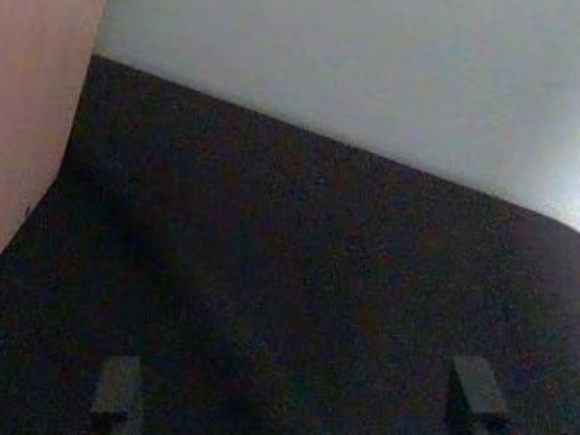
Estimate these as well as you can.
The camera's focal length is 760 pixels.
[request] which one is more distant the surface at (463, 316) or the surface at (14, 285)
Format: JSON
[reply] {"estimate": "surface at (463, 316)"}
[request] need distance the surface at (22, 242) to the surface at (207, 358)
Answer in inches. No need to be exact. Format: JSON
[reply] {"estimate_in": 3}
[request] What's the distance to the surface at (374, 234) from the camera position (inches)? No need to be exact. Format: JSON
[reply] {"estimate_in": 14}
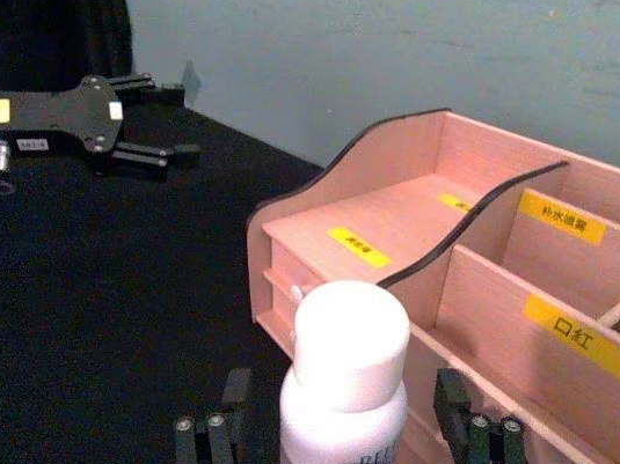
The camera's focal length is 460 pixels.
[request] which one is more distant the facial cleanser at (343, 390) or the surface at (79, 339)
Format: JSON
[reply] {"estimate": "surface at (79, 339)"}
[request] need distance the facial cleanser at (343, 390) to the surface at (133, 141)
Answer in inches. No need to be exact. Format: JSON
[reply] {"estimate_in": 25}
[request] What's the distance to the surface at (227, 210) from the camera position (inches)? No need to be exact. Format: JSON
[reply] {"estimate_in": 20}
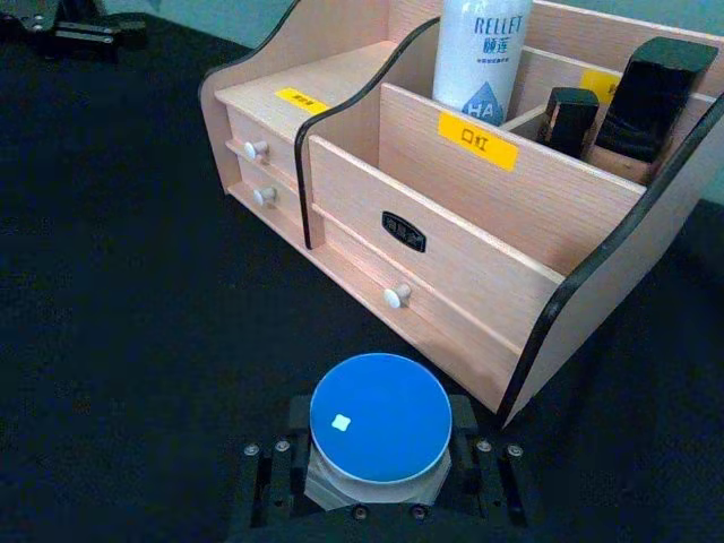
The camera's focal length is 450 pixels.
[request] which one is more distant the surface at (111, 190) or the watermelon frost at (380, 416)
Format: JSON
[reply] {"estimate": "surface at (111, 190)"}
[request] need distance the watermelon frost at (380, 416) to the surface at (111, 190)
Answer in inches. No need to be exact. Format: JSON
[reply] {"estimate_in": 13}
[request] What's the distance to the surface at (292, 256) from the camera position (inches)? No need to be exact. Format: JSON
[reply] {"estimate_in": 12}
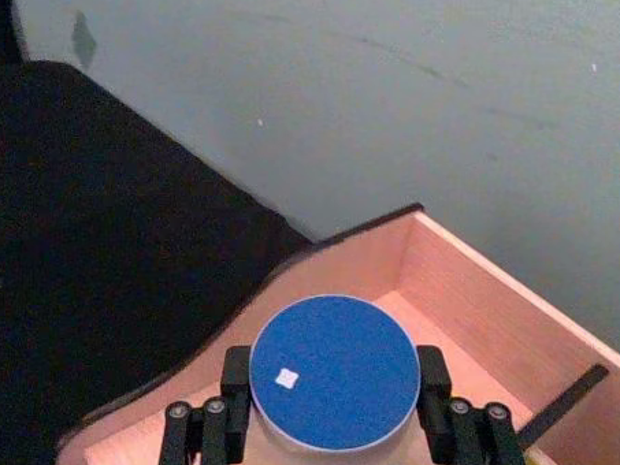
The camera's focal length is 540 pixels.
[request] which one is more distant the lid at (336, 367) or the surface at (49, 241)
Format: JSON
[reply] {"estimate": "surface at (49, 241)"}
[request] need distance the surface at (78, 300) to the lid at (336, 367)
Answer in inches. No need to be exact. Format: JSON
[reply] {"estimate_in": 12}
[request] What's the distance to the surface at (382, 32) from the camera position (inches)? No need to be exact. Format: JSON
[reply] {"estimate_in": 13}
